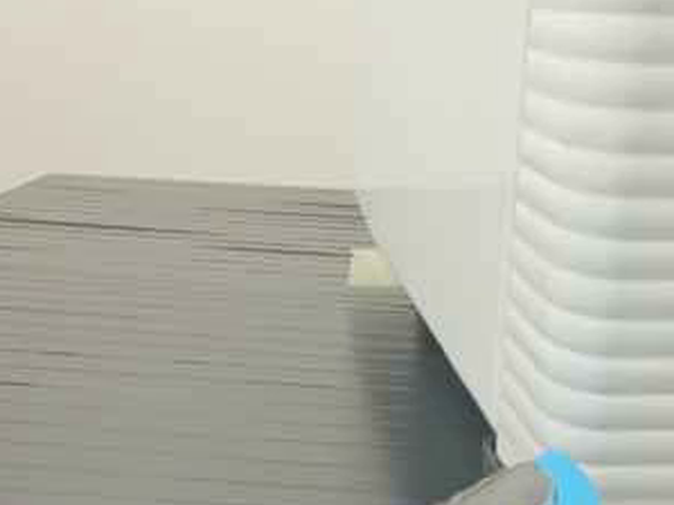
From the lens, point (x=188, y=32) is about 98 cm away.
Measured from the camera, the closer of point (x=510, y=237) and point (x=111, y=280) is point (x=510, y=237).
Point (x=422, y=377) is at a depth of 40 cm.
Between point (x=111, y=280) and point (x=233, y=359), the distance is 14 cm.
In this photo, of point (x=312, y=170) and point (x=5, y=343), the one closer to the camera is point (x=5, y=343).
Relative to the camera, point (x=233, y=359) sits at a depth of 42 cm.
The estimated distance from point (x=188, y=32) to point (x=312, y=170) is 17 cm.
